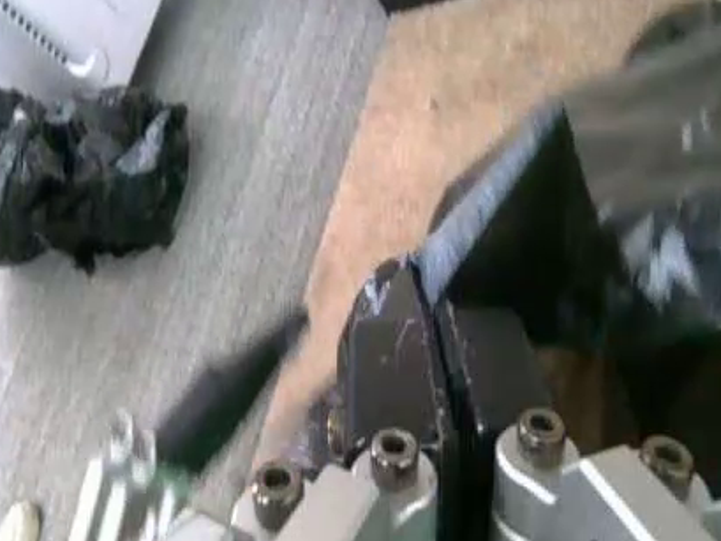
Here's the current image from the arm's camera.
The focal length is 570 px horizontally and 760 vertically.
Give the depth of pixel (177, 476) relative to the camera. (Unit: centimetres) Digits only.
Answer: 20.0
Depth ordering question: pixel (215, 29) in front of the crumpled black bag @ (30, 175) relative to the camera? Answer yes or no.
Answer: no
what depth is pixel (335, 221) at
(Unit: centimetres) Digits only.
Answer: 72.4
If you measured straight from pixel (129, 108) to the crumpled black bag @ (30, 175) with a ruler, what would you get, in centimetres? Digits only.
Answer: 16.2
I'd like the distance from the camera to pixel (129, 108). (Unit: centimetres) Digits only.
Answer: 88.7
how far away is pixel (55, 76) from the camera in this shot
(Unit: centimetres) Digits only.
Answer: 105.2
